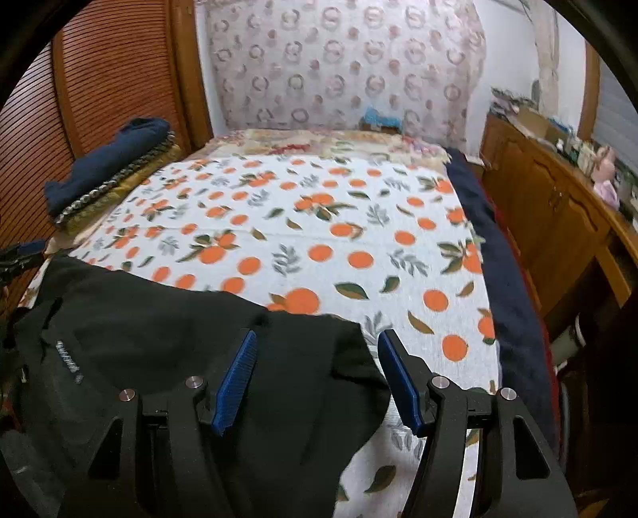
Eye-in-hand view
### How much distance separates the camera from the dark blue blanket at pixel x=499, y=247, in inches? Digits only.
24

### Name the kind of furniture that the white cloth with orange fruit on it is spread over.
a bed

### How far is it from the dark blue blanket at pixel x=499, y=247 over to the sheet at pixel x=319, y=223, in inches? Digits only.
25

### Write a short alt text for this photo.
A black garment lies on a bed covered with an orange-and-leaf print sheet, with folded cloths at the side and wooden cabinets nearby.

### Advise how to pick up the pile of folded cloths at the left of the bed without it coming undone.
Support it from underneath and keep it level.

